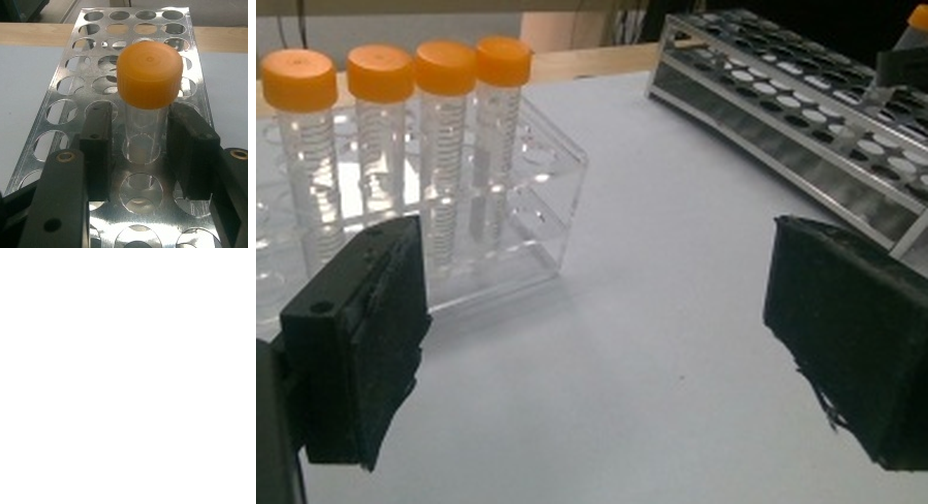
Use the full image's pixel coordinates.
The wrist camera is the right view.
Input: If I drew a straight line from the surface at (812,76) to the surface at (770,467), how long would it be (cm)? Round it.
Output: 28 centimeters
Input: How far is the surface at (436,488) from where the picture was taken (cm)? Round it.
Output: 18 centimeters
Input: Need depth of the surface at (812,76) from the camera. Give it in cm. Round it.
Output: 38 centimeters
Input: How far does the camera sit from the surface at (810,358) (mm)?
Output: 94 millimeters
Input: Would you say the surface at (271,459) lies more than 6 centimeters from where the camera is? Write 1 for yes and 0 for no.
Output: 0
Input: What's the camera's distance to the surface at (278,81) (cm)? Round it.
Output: 14 centimeters
